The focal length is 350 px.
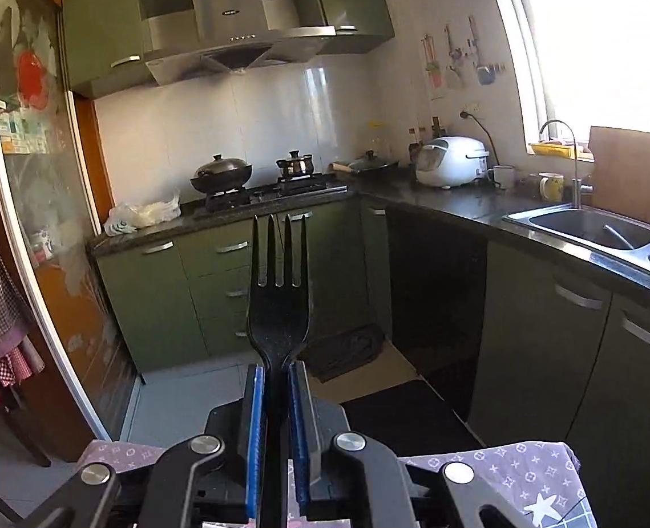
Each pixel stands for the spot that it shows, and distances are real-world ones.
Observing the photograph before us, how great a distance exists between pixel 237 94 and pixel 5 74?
4.322 feet

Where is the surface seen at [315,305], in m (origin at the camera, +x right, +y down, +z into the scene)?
(-0.048, 0.209, 1.778)

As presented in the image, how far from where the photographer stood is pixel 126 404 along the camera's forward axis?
4.435ft

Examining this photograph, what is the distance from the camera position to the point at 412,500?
6.5cm

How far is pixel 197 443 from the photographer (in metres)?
0.071

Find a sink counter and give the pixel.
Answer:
[616,235]

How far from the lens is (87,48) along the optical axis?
1197 mm

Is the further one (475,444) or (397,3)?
(397,3)

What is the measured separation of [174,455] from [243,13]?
6.532ft

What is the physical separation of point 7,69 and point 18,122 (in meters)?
0.230

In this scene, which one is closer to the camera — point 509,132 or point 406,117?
point 509,132

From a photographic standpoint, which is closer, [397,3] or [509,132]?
[509,132]

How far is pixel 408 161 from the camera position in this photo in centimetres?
184.3

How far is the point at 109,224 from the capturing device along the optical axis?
1.524m

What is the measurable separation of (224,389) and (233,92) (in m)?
1.647

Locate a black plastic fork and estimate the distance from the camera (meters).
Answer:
(280,309), 0.131 meters

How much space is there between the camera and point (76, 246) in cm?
123.5

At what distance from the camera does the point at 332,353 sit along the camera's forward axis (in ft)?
5.748

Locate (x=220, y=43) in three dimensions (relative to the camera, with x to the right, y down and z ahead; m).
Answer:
(-0.440, -1.052, 1.363)
